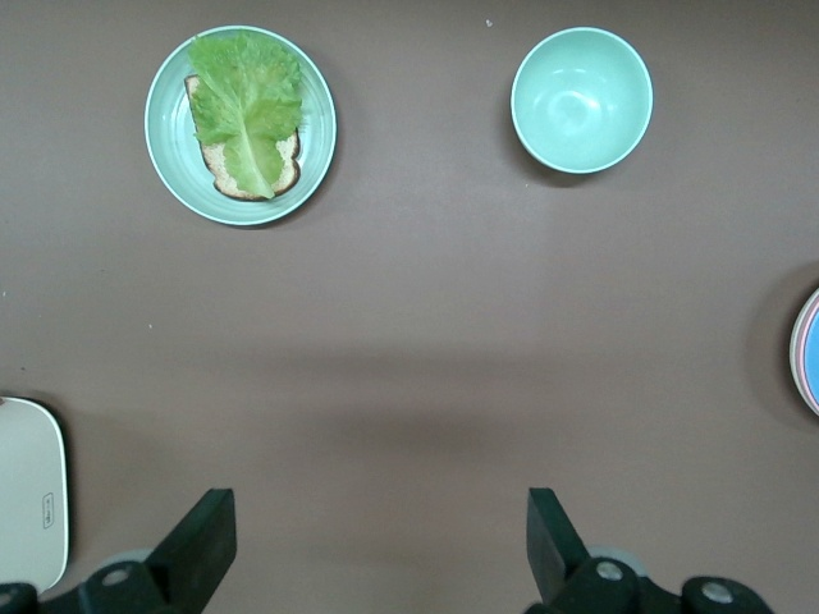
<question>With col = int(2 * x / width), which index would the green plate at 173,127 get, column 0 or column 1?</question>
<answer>column 0</answer>
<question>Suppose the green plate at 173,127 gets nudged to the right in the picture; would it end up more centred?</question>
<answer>yes</answer>
